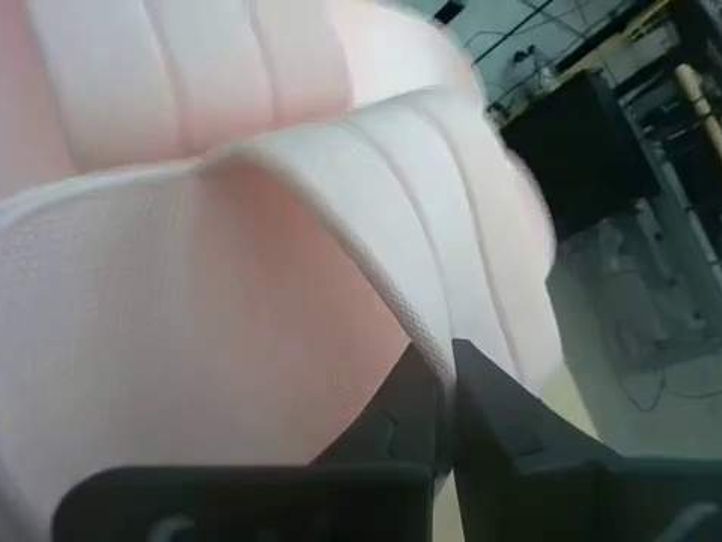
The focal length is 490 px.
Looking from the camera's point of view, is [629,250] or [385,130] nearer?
[385,130]

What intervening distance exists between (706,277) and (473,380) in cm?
263.7

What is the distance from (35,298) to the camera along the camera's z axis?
0.10m

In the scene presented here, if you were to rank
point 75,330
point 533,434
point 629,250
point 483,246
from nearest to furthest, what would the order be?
1. point 533,434
2. point 75,330
3. point 483,246
4. point 629,250

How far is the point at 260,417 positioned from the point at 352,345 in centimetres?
2.8

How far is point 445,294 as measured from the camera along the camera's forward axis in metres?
0.11

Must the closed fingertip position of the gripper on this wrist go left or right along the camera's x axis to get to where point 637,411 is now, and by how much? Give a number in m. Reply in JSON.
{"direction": "right", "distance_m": 1.331}

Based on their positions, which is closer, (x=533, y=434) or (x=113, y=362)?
(x=533, y=434)

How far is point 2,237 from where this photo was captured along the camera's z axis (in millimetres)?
90

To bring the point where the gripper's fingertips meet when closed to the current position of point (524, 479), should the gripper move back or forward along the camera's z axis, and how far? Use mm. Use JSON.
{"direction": "back", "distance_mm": 51}

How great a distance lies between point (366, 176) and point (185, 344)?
55 millimetres

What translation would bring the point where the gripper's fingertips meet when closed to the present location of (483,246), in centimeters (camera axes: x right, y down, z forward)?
(1.2, -2.5, 1.2)

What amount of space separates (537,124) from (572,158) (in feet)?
0.81

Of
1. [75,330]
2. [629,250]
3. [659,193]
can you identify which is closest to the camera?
[75,330]

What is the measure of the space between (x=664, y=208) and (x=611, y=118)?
1.819ft

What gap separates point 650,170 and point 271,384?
7.791 feet

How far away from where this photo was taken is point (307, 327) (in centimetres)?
12.4

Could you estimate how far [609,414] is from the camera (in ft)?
7.00

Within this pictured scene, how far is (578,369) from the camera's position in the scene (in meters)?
2.13

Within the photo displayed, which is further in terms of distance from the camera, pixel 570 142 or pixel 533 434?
pixel 570 142

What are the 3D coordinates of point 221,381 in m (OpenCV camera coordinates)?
(-0.032, 0.026, 0.116)

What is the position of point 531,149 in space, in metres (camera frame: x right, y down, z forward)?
(0.812, -0.575, 2.271)

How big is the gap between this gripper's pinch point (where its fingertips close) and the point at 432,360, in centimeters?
1.7

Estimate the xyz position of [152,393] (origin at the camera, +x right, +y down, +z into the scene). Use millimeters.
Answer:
(-45, 26, 108)

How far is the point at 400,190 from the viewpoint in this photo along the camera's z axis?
0.11 meters

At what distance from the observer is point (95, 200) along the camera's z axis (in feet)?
0.33

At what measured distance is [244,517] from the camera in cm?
3.6
